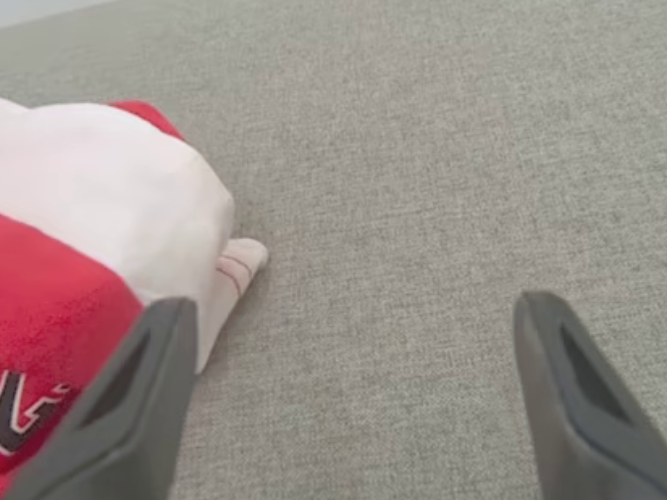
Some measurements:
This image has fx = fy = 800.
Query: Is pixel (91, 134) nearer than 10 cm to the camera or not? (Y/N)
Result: N
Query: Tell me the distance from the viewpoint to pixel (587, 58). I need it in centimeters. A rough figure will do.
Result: I'd estimate 27 cm.
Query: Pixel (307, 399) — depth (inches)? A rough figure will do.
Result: It's about 8 in away.
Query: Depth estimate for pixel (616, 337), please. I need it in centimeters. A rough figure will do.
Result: 18 cm.
